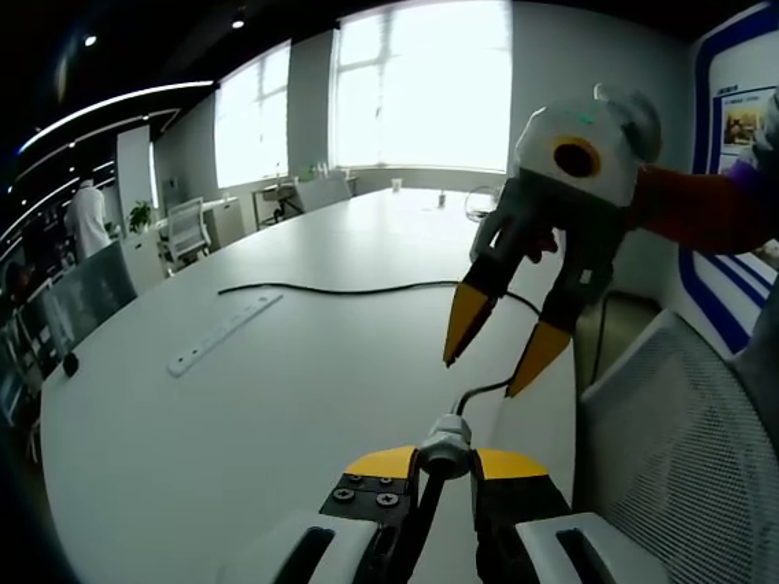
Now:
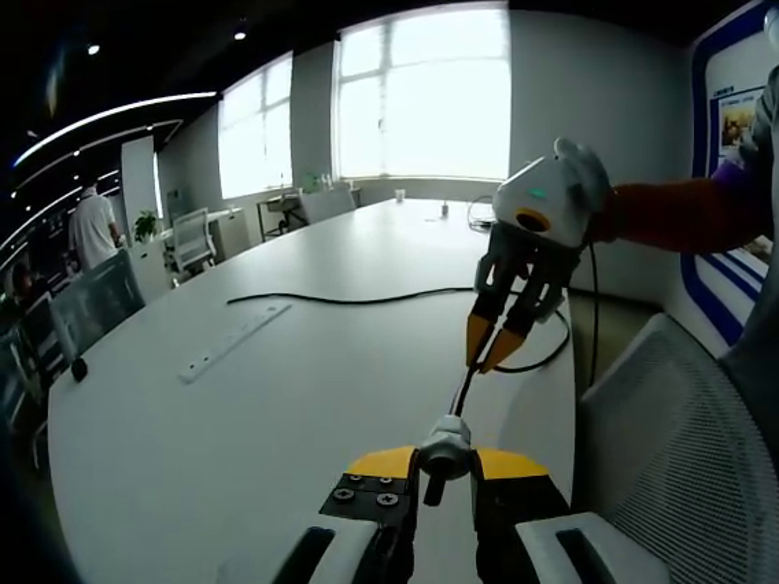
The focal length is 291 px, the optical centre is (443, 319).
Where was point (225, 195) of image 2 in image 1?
[221, 184]
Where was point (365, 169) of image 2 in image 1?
[362, 158]
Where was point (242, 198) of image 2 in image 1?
[237, 187]
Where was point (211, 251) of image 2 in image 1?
[206, 241]
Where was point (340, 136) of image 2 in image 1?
[337, 125]
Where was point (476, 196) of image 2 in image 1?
[474, 187]
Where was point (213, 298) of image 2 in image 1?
[204, 288]
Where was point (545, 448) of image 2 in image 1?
[543, 449]
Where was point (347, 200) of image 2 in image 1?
[343, 189]
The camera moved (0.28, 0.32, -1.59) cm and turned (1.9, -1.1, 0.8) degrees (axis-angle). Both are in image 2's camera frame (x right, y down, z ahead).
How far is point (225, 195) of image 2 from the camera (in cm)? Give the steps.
In image 1: (221, 184)
Lens distortion: too large to triangulate
Depth ≈ 370.2 cm
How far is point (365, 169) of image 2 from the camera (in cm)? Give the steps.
In image 1: (362, 158)
Lens distortion: too large to triangulate
Depth ≈ 268.4 cm
